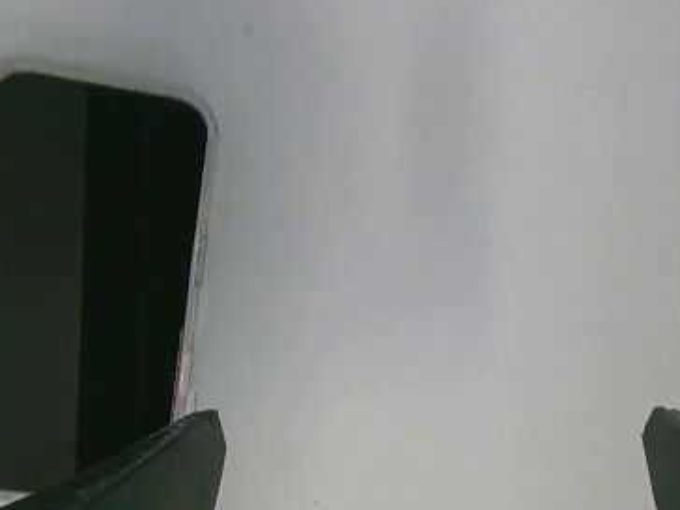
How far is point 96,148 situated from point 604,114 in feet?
0.603

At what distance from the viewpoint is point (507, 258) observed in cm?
27.9

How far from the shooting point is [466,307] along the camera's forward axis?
27.9 cm

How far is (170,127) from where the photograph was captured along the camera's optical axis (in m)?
0.259

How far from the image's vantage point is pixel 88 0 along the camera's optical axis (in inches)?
10.34

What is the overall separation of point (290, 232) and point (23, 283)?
0.296 ft

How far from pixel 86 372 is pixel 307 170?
0.104 metres

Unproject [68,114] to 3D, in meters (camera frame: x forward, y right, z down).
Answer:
(0.257, -0.087, -0.045)

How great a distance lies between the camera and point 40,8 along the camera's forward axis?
0.261 meters

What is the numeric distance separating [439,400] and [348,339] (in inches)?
1.73

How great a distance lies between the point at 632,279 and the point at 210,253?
0.539 ft

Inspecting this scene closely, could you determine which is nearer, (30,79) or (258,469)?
(30,79)

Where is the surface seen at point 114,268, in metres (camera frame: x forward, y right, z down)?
(0.261, -0.076, 0.005)

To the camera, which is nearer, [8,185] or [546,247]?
[8,185]

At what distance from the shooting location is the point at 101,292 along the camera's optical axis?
0.858 ft

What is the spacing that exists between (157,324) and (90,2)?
10.9 cm

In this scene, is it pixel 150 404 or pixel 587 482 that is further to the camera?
pixel 587 482

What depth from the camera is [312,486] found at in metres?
0.280

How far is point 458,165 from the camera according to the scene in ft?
0.903

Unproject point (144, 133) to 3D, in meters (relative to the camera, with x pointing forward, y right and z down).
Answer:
(0.258, -0.064, -0.040)

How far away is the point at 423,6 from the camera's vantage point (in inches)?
10.66
